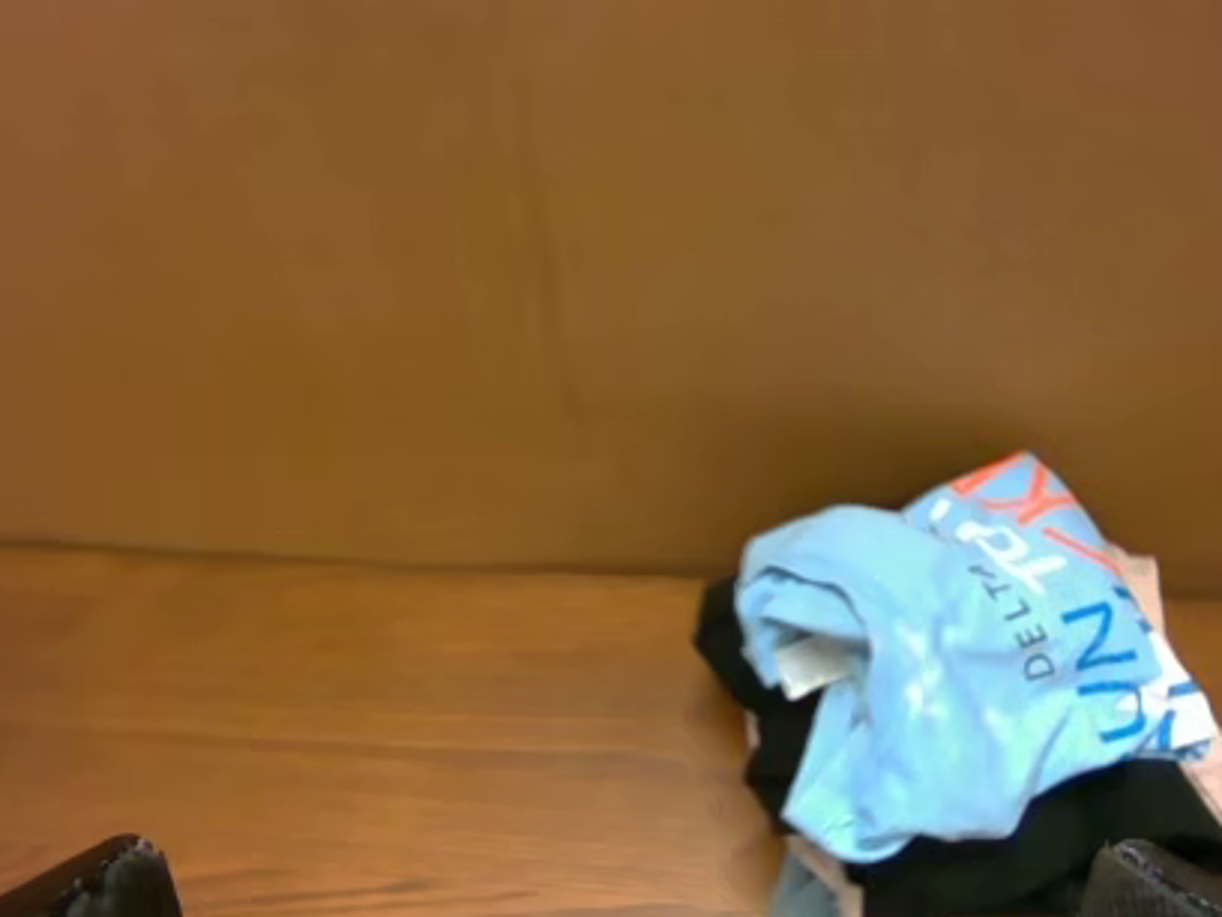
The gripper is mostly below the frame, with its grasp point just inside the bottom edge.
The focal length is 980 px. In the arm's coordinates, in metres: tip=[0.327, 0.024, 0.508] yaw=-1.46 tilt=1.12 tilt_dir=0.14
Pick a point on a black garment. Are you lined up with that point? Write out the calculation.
Black garment: at (977, 879)
Where the gripper would land if it went straight down: below the image
Offset right in the image ≈ 0.148 m
Offset up in the image ≈ 0.144 m
Image right, in the arm's axes = (cos(yaw), sin(yaw)) = (cos(-1.46), sin(-1.46)) = (0.111, -0.994)
Image up, in the arm's axes = (-sin(yaw), cos(yaw)) = (0.994, 0.111)
Move = offset right × image right + offset up × image up = 0.148 × (0.111, -0.994) + 0.144 × (0.994, 0.111) = (0.160, -0.131) m
Goal = tip + move = (0.327, 0.024) + (0.160, -0.131) = (0.487, -0.107) m
Distance to move = √(0.160² + (-0.131)²) = 0.207 m
Lined up (within 0.02 m)? 0.207 ≥ 0.02, so no
